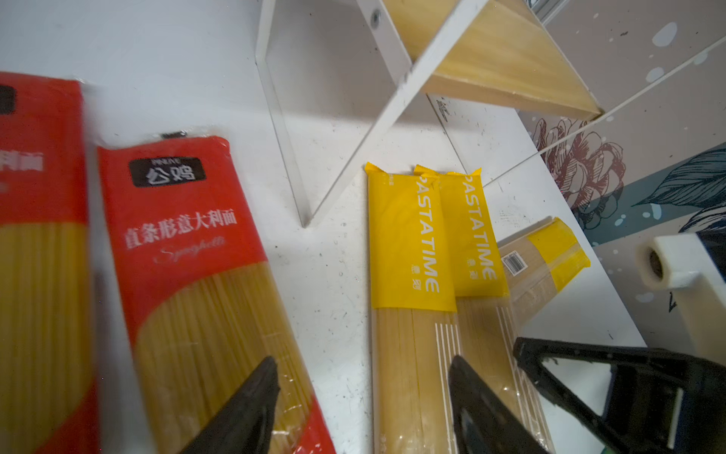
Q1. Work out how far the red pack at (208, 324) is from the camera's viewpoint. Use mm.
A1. ~152 mm

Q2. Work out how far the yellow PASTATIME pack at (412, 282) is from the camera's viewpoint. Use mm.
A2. ~237 mm

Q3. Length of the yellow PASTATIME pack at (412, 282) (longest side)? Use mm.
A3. ~135 mm

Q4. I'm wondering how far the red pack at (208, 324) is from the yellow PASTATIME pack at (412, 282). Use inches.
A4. ~6.4 in

